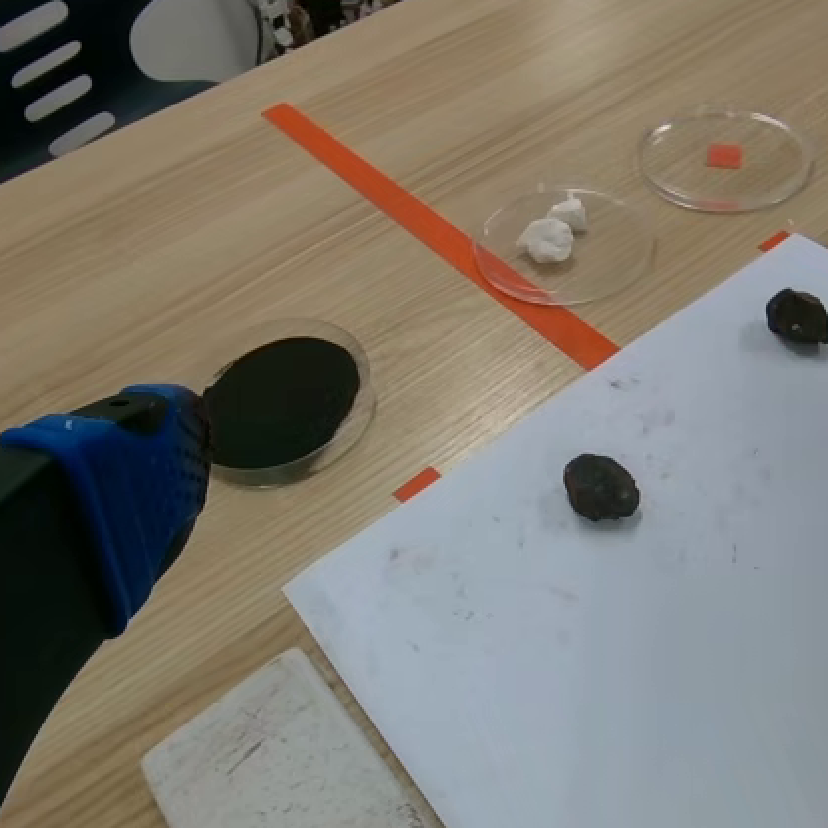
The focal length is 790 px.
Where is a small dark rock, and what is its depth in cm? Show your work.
Location: (600, 484)
Edge pixels: (566, 487), (637, 487)
Span in the image = 637 − 566 = 71 px
Physical span ≈ 2.7 cm
Distance = focal length × physical span ÷ span in the image = 790 × 2.7 ÷ 71 = 30.0 cm
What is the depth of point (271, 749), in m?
0.251
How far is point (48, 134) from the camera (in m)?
1.149
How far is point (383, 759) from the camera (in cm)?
25.6
